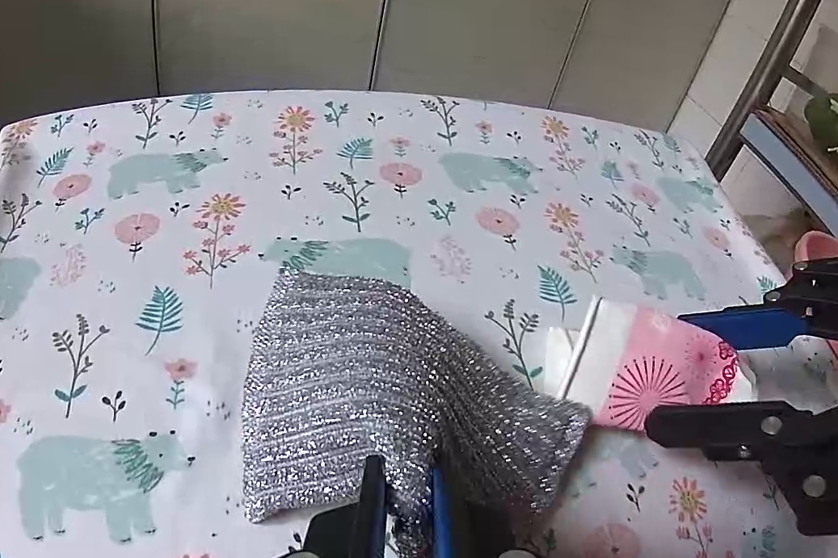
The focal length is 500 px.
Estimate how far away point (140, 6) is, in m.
0.591
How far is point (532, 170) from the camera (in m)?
0.286
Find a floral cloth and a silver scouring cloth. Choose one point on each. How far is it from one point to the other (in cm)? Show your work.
Floral cloth: pixel (61, 473), depth ≈ 13.3 cm
Silver scouring cloth: pixel (357, 371), depth ≈ 14.4 cm
Difference across the image ≈ 10.7 cm
Depth difference = 14.4 − 13.3 = 1.1 cm
Straight-line distance = √(difference across the image² + depth difference²) = √(10.7² + 1.1²) = 10.8 cm
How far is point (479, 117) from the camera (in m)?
0.298
